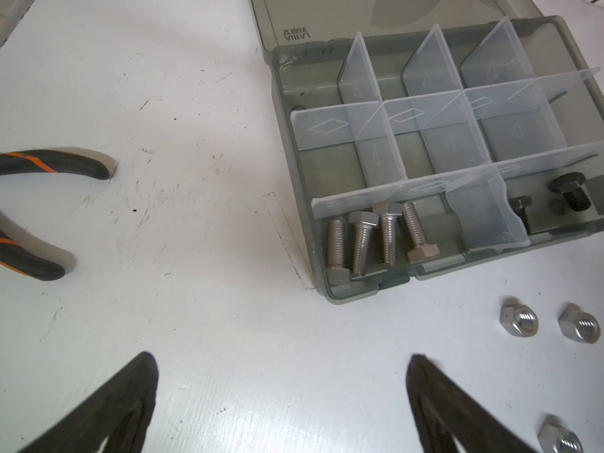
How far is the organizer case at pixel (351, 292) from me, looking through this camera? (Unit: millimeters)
176

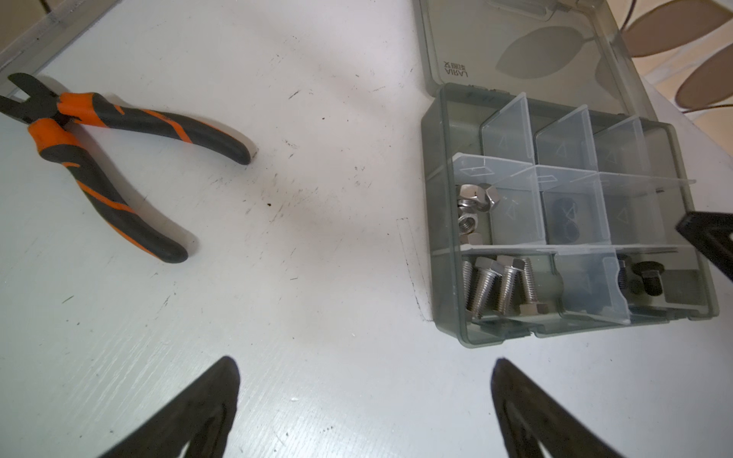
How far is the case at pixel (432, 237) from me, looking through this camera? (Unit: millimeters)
228

